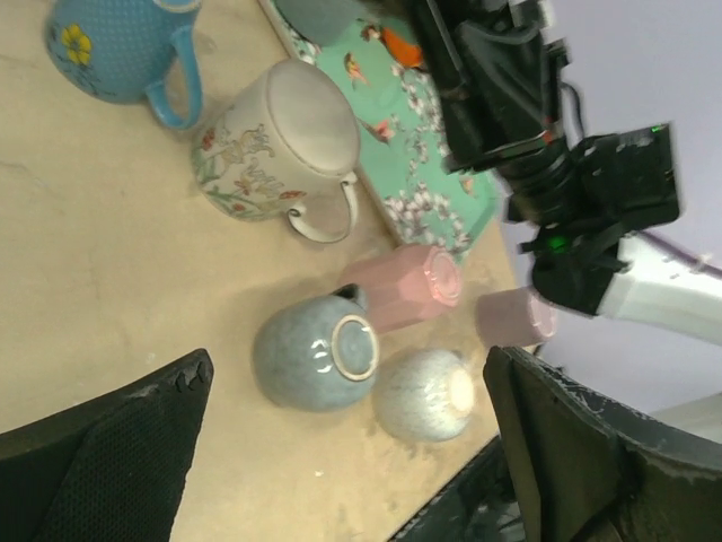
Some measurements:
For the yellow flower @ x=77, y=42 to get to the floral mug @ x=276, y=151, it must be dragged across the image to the right.
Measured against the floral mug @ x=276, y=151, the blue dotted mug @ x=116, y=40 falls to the left in the image.
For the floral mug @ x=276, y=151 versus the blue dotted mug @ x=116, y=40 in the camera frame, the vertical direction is down.
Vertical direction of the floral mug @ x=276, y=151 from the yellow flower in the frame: down
